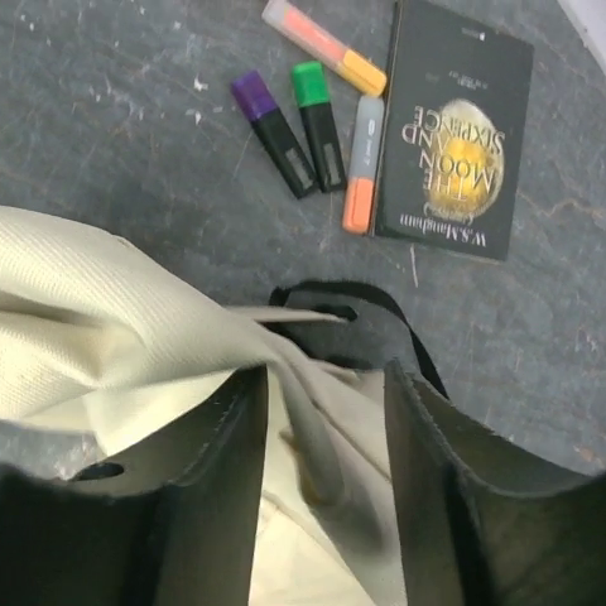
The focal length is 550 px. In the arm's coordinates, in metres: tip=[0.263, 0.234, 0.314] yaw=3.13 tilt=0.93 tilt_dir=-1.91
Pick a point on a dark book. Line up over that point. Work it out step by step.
Dark book: pixel (456, 126)
Where the gripper would land: (176, 318)
Offset right in the picture ≈ 0.247 m
Offset up in the picture ≈ 0.173 m
Picture right, in the arm's axes = (cos(yaw), sin(yaw)) = (cos(3.13), sin(3.13)) = (-1.000, 0.012)
Picture up, in the arm's axes = (-sin(yaw), cos(yaw)) = (-0.012, -1.000)
Move = offset right × picture right + offset up × picture up = 0.247 × (-1.000, 0.012) + 0.173 × (-0.012, -1.000) = (-0.249, -0.170) m
Goal = tip + move = (0.263, 0.234) + (-0.249, -0.170) = (0.014, 0.064) m
Distance to move = √((-0.249)² + (-0.170)²) = 0.301 m
Already lined up (within 0.02 m)? 0.301 ≥ 0.02, so no
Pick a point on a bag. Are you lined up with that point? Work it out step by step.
Bag: pixel (52, 291)
Where the gripper would land: (176, 318)
Offset right in the picture ≈ -0.067 m
Offset up in the picture ≈ 0.021 m
Picture right, in the arm's axes = (cos(yaw), sin(yaw)) = (cos(3.13), sin(3.13)) = (-1.000, 0.012)
Picture up, in the arm's axes = (-sin(yaw), cos(yaw)) = (-0.012, -1.000)
Move = offset right × picture right + offset up × picture up = -0.067 × (-1.000, 0.012) + 0.021 × (-0.012, -1.000) = (0.067, -0.022) m
Goal = tip + move = (0.263, 0.234) + (0.067, -0.022) = (0.330, 0.212) m
Distance to move = √(0.067² + (-0.022)²) = 0.071 m
Lined up (within 0.02 m)? 0.071 ≥ 0.02, so no
